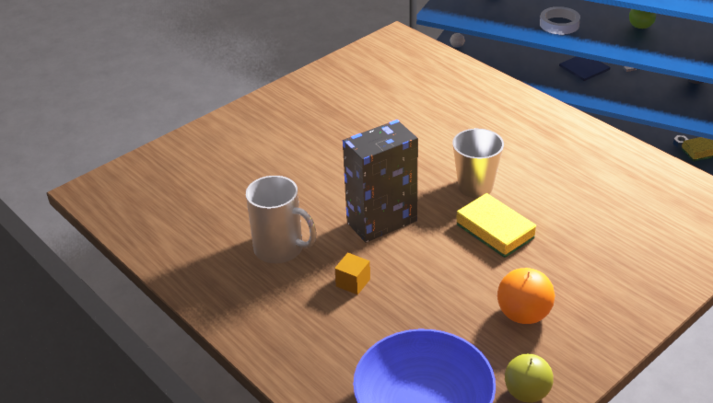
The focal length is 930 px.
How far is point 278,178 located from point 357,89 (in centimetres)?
45.3

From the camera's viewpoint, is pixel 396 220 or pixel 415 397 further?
pixel 396 220

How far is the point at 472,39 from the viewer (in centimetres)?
261.0

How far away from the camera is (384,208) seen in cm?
148.6

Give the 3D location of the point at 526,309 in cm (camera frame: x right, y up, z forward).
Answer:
(24.0, -15.3, 131.6)

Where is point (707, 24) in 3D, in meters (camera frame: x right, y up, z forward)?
(0.876, 0.443, 2.332)

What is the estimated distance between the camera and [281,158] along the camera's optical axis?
66.59 inches

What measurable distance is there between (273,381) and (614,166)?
737 mm

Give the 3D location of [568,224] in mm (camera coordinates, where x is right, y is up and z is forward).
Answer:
(348, -37, 1528)

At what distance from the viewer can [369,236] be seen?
1505 millimetres

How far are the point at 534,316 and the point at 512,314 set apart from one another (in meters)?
0.031

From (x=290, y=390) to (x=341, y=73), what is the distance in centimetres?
81.8

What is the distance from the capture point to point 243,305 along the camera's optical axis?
1410 mm

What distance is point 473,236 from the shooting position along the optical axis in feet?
4.954

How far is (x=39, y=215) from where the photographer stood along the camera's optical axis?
2571 mm

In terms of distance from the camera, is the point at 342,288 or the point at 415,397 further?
the point at 342,288

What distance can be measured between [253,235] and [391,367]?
32.6 centimetres

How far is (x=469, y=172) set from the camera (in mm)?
1547

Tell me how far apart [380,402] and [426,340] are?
0.110 m

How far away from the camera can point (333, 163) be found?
1.676 m
